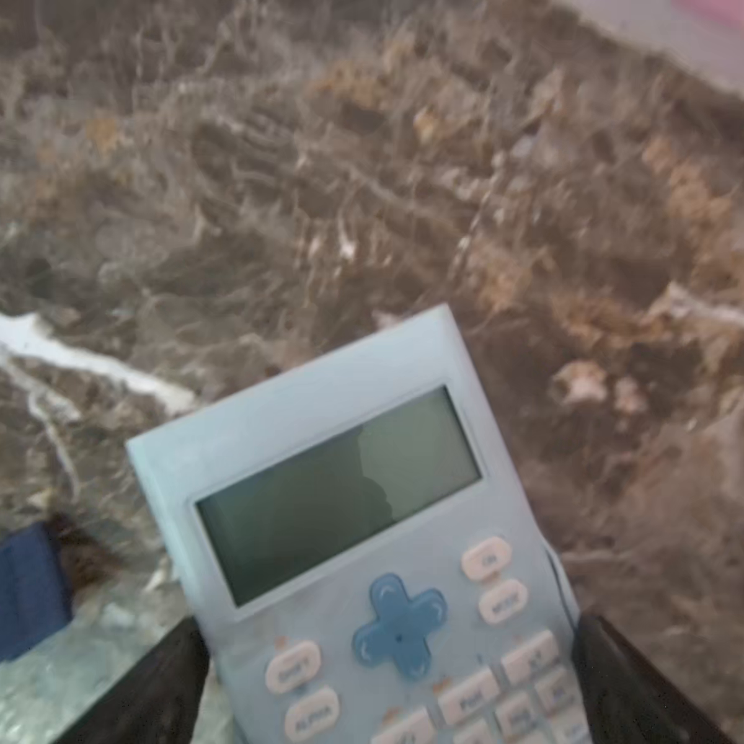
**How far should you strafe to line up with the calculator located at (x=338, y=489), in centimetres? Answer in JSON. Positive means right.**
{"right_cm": -1.2}

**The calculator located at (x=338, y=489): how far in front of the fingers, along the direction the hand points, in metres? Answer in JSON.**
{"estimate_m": 0.010}

